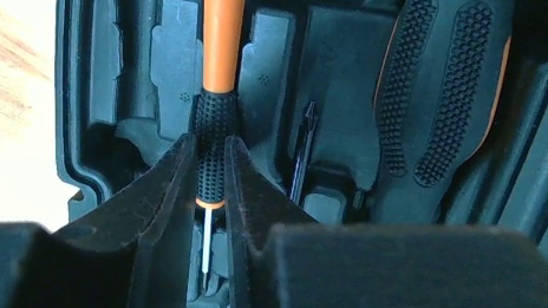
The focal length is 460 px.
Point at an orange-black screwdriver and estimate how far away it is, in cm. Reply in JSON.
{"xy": [442, 72], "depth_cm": 11.5}
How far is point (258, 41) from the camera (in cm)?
13.7
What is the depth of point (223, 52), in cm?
13.4
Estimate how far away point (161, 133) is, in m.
0.160
